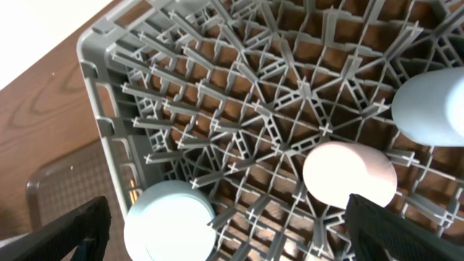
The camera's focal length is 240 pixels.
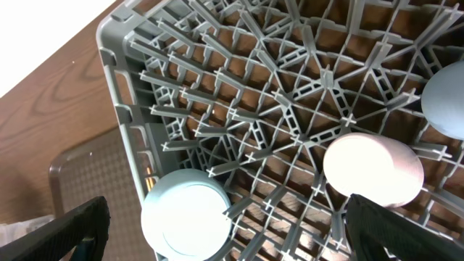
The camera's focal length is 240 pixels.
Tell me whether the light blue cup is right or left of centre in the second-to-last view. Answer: Right
